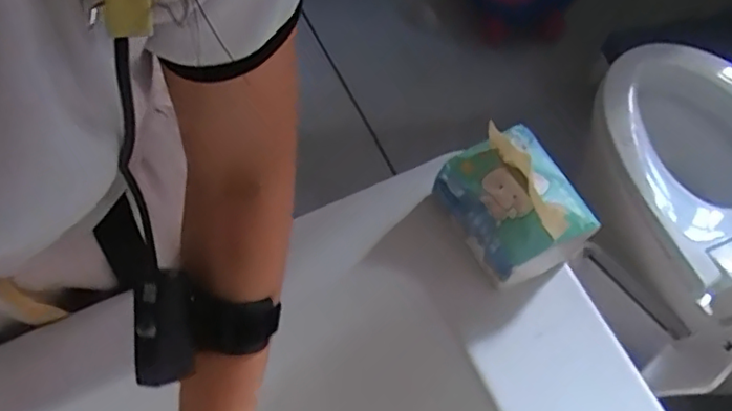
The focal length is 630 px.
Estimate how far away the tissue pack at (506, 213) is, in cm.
55.2
